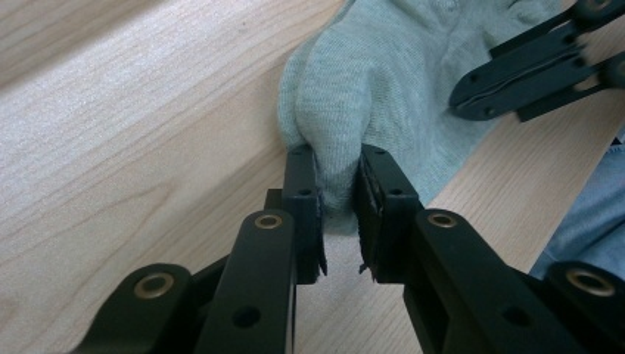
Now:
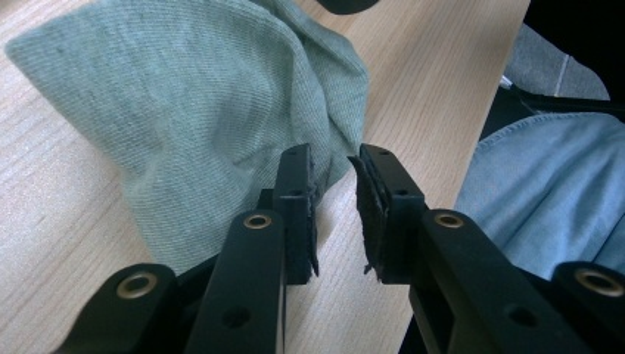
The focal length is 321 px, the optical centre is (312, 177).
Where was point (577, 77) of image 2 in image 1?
out of view
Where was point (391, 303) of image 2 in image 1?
[523, 242]
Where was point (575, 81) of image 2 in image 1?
out of view
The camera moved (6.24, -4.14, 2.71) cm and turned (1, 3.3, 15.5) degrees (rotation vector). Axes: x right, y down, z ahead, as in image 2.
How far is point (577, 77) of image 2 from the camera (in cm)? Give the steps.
Same point in image 1: out of view, so can't triangulate
Depth by eye: about 133.1 cm
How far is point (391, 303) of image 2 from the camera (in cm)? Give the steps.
Same point in image 1: (523, 242)
Lens distortion: small
Corrected for the turn = (523, 242) rotated by (-1, -3.3, -15.5) degrees = (508, 191)
Disparity in x = 508 - 391 = 117 px
Pixels from centre = 508 - 312 = 196 px
Depth = (focal length * move right - pixels from centre * move ahead) / disparity = (321 * 6.24 - 196 * 2.71) / 117 = (2003.04 - 531.16) / 117 = 1471.88 / 117 = 12.6 cm
